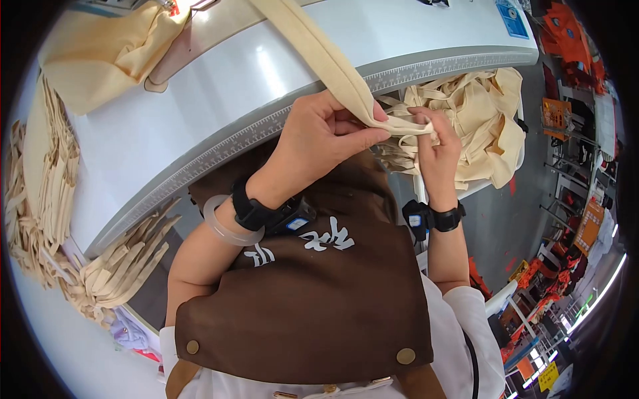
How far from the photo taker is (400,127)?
0.598 feet

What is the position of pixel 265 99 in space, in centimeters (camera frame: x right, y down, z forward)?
(-5.4, -9.8, 18.7)

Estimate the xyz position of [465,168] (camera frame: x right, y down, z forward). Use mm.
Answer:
(496, -94, 560)

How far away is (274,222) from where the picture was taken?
0.737 feet

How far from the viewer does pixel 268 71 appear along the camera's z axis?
17.9cm

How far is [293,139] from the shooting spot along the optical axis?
0.17m

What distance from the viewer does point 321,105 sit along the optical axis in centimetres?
15.8

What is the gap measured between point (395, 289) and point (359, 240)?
7.1cm

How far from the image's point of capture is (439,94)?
1.497ft

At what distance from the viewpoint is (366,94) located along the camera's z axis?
0.483 feet

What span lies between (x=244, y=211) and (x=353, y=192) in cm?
21.0

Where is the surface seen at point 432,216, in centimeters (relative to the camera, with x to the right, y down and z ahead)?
(17.4, 3.1, 27.7)

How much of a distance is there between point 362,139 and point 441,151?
0.12 m

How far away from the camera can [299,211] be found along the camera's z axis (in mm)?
221

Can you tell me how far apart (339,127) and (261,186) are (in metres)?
0.10

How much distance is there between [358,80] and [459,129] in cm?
62.1

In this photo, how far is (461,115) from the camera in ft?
1.71
